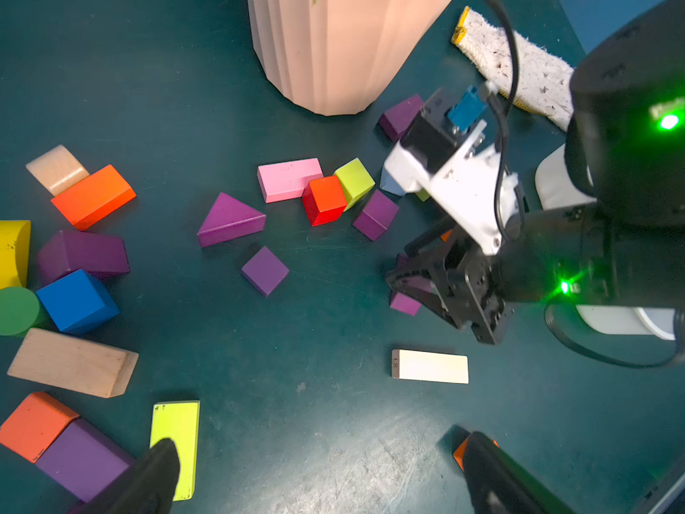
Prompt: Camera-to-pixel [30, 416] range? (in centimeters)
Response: 16.1

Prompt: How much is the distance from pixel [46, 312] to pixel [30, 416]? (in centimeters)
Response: 6.2

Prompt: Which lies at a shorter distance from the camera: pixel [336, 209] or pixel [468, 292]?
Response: pixel [468, 292]

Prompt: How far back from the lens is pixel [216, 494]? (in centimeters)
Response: 19.6

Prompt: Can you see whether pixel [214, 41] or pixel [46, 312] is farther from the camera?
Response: pixel [214, 41]

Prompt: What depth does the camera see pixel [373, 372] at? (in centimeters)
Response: 26.4

